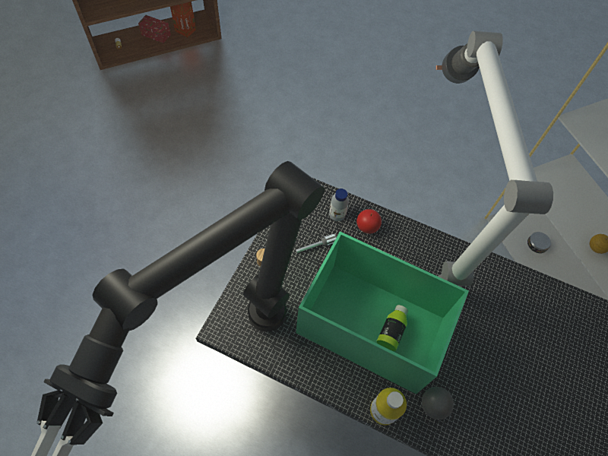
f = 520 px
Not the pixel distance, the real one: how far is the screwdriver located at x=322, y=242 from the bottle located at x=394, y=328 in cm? 28.2 centimetres.
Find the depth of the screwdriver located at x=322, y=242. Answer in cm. 130.0 centimetres.
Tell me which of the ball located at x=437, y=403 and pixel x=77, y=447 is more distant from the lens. Pixel x=77, y=447.
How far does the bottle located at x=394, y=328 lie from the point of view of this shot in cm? 116.4 centimetres.
